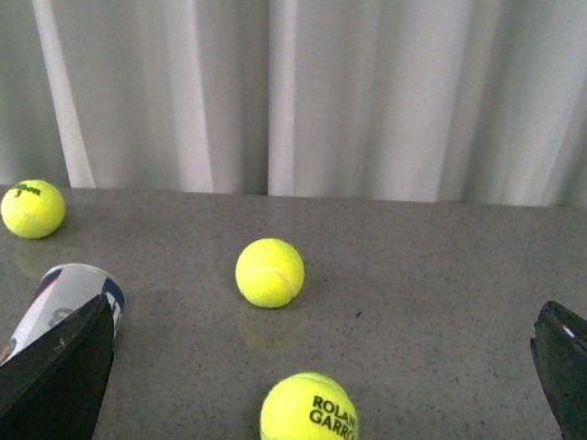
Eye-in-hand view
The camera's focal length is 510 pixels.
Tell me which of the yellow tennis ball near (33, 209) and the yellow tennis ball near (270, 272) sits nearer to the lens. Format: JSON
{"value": "yellow tennis ball near (270, 272)"}
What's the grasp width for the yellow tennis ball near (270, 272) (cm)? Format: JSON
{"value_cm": 6.6}
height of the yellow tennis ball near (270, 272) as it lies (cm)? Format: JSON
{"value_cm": 6.2}
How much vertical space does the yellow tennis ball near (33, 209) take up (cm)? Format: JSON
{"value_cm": 6.6}
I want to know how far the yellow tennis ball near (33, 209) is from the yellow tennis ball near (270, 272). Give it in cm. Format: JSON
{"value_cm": 28.8}
